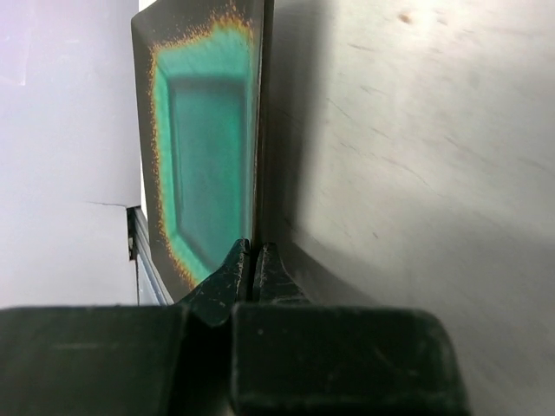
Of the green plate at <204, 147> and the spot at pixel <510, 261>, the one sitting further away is the green plate at <204, 147>.
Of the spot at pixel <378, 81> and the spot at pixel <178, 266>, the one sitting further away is the spot at pixel <178, 266>.
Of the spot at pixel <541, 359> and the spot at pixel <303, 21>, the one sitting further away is the spot at pixel <303, 21>.
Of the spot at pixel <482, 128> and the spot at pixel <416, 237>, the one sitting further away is the spot at pixel <416, 237>.
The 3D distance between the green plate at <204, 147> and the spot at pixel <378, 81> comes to 0.12 m.
